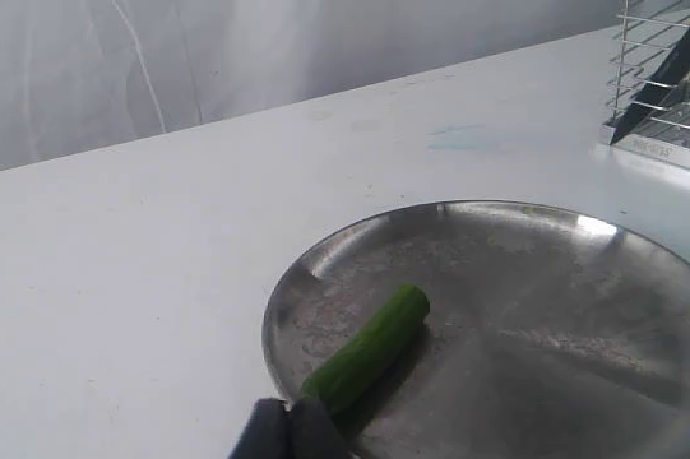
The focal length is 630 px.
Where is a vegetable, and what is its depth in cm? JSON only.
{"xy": [371, 348], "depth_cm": 34.2}
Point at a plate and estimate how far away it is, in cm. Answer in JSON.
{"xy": [537, 384], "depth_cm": 33.3}
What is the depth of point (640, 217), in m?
0.454
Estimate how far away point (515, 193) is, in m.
0.506
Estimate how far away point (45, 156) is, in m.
0.774
